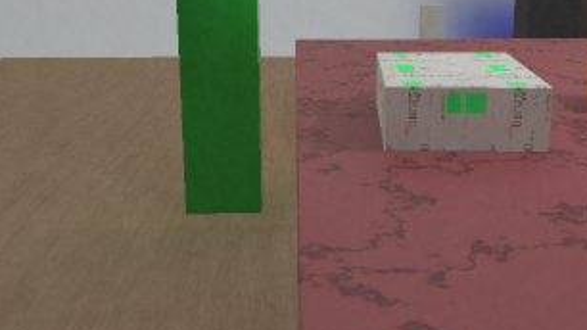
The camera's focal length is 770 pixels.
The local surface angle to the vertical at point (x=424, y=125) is 0 degrees.
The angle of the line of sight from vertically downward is 73 degrees.
